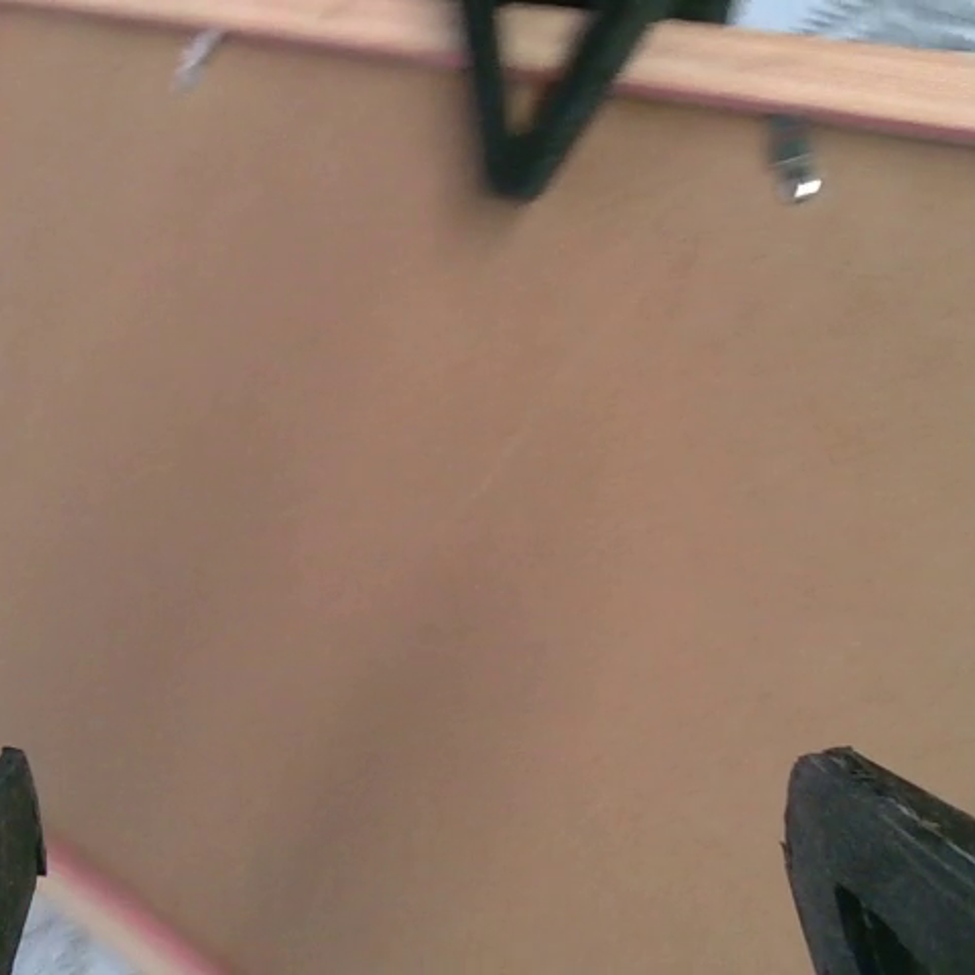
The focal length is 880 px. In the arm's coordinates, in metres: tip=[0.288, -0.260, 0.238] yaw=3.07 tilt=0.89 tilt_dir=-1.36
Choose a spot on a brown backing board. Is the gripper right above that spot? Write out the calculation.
Brown backing board: at (466, 516)
Going straight down, the gripper lands at: (606, 837)
Gap right in the picture ≈ -0.027 m
Gap up in the picture ≈ 0.085 m
Picture right, in the arm's axes = (cos(yaw), sin(yaw)) = (cos(3.07), sin(3.07)) = (-0.997, 0.072)
Picture up, in the arm's axes = (-sin(yaw), cos(yaw)) = (-0.072, -0.997)
Move = gap right · picture right + gap up · picture up = -0.027 · (-0.997, 0.072) + 0.085 · (-0.072, -0.997) = (0.021, -0.087) m
Goal = tip + move = (0.288, -0.260) + (0.021, -0.087) = (0.309, -0.347) m
Length of the move = √(0.021² + (-0.087)²) = 0.089 m
Lined up (within 0.02 m)? 0.089 ≥ 0.02, so no
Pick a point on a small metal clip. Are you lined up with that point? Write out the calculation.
Small metal clip: at (789, 143)
Going straight down, the gripper lands at: (606, 837)
Gap right in the picture ≈ 0.067 m
Gap up in the picture ≈ 0.150 m
Picture right, in the arm's axes = (cos(yaw), sin(yaw)) = (cos(3.07), sin(3.07)) = (-0.997, 0.072)
Picture up, in the arm's axes = (-sin(yaw), cos(yaw)) = (-0.072, -0.997)
Move = gap right · picture right + gap up · picture up = 0.067 · (-0.997, 0.072) + 0.150 · (-0.072, -0.997) = (-0.078, -0.145) m
Goal = tip + move = (0.288, -0.260) + (-0.078, -0.145) = (0.210, -0.405) m
Length of the move = √((-0.078)² + (-0.145)²) = 0.165 m
Lined up (within 0.02 m)? 0.165 ≥ 0.02, so no
